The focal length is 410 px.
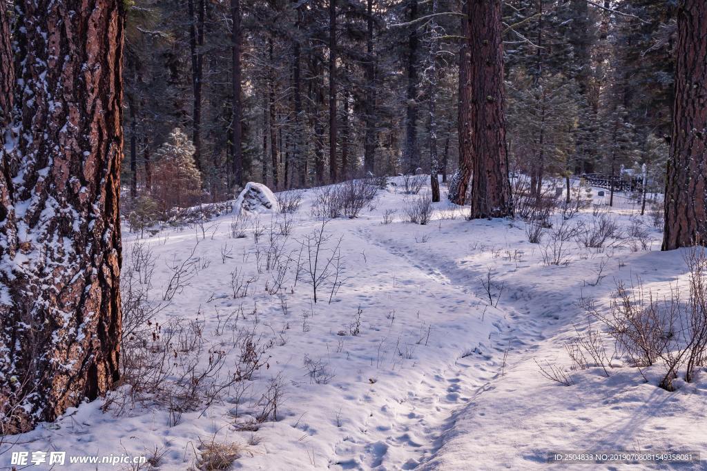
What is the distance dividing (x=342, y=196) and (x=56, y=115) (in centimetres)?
1031

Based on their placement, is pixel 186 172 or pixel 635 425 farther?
pixel 186 172

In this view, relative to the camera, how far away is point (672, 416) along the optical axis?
2.23 meters

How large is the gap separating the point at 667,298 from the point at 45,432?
517 cm

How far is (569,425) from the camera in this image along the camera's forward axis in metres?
2.35

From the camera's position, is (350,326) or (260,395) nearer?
(260,395)

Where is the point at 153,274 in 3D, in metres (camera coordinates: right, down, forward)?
(-2.82, 0.55, 5.74)

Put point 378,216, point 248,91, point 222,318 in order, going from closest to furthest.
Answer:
point 222,318 < point 378,216 < point 248,91

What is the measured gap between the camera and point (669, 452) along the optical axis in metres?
1.92

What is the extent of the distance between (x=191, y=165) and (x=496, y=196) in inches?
452

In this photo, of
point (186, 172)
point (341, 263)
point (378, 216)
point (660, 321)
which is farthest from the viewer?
point (186, 172)

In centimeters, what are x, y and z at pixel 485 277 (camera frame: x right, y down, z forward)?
(199, 63, 613)

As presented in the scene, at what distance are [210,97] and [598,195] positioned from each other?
25.6 meters

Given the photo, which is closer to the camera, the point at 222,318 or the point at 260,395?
the point at 260,395

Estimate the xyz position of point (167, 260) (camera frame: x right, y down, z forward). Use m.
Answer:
(-2.97, 0.40, 6.50)

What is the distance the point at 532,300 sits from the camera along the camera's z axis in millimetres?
5180

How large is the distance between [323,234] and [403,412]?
5920 mm

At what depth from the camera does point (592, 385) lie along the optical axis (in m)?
2.75

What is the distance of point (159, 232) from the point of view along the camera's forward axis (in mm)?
9914

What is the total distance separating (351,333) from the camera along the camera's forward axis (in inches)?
159

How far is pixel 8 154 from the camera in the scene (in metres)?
2.25

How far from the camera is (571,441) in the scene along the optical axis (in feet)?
7.22

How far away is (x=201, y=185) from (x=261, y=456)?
56.1 feet
